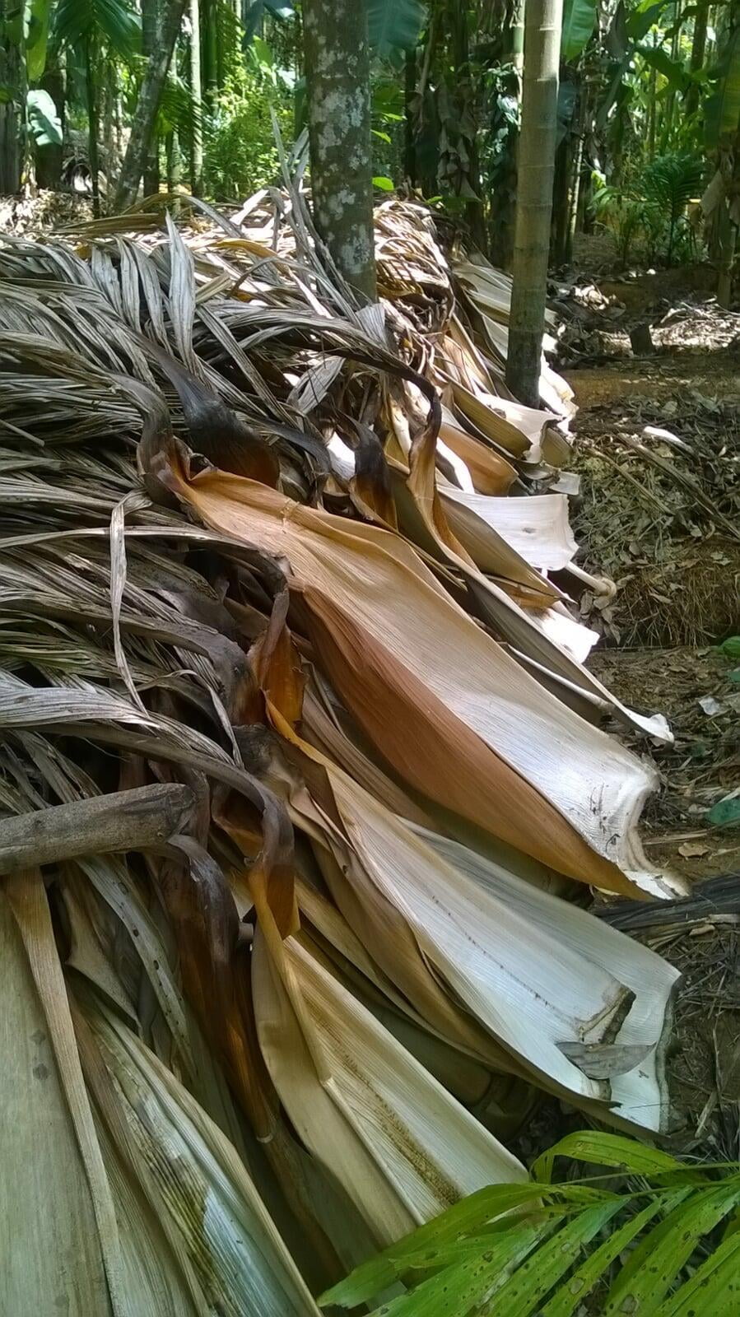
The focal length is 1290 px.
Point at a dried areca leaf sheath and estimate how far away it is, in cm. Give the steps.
Position in the image: (444, 691)
Endpoints: (167, 467), (665, 893)
Span in the image = sqrt((665 - 167)^2 + (893 - 467)^2) = 655 px
Actual span: about 72.0 cm
Depth = focal length * actual span / span in the image = 1290 * 72.0 / 655 = 141.8 cm
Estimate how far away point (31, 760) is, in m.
1.309
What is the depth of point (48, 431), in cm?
146.3
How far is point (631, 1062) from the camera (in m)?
1.310
